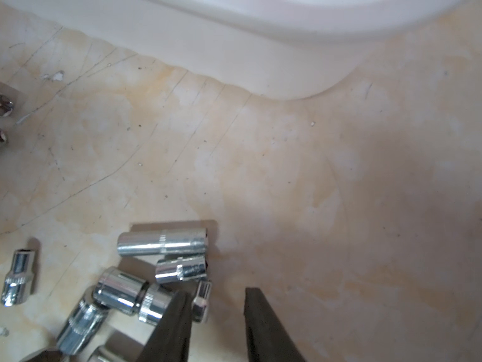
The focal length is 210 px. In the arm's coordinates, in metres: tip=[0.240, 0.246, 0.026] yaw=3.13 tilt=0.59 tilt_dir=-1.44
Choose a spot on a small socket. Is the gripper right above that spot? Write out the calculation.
Small socket: pixel (200, 300)
Spot straight below the gripper: (219, 290)
Offset right in the image: about -0.009 m
Offset up in the image: about -0.003 m
Image right, in the arm's axes = (cos(yaw), sin(yaw)) = (cos(3.13), sin(3.13)) = (-1.000, 0.012)
Image up, in the arm's axes = (-sin(yaw), cos(yaw)) = (-0.012, -1.000)
Move = offset right * image right + offset up * image up = -0.009 * (-1.000, 0.012) + (-0.003) * (-0.012, -1.000) = (0.009, 0.003) m
Goal = tip + move = (0.240, 0.246) + (0.009, 0.003) = (0.249, 0.249) m
Length of the move = sqrt(0.009^2 + 0.003^2) = 0.009 m
Lined up (within 0.02 m)? 0.009 < 0.02, so yes
